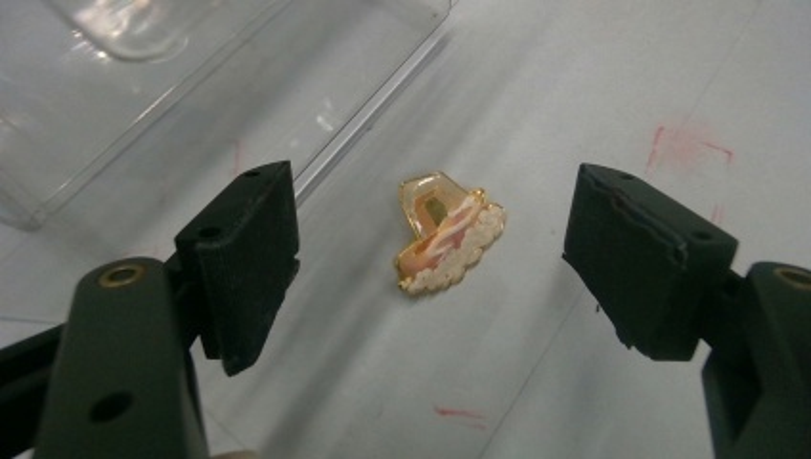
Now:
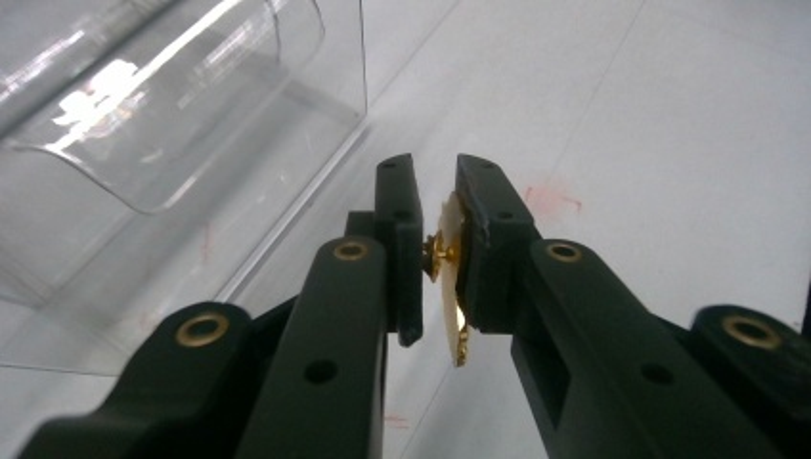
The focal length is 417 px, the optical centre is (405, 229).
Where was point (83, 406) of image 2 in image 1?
hidden
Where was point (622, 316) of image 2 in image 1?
on the gripper
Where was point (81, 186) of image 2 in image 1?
[87, 85]
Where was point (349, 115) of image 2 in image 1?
[424, 16]
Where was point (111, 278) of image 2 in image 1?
[118, 201]
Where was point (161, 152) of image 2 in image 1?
[185, 49]
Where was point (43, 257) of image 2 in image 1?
[38, 168]
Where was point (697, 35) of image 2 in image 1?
out of view
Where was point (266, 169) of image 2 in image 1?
[315, 79]
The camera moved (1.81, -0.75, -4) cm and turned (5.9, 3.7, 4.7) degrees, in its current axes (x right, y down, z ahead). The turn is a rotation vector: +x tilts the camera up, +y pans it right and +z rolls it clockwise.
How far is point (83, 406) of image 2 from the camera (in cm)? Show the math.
Same point in image 1: hidden, so can't triangulate
Estimated depth ≈ 14.6 cm
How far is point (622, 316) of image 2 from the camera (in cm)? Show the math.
Same point in image 1: it moves with the camera, so can't triangulate
Estimated depth ≈ 6.4 cm
